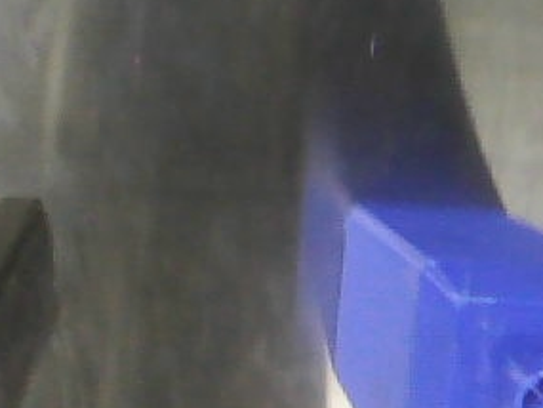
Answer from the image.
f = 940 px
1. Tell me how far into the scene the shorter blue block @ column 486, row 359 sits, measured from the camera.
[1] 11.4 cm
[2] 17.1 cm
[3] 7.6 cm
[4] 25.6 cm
2
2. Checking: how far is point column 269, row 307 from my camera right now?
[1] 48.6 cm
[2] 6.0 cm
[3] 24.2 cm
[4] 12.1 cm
3
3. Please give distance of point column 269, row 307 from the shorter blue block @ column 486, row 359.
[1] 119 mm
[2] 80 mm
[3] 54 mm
2
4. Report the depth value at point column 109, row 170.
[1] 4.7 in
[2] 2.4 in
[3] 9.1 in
3
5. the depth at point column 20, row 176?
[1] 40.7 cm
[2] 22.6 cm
2
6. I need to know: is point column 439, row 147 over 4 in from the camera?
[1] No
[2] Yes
2
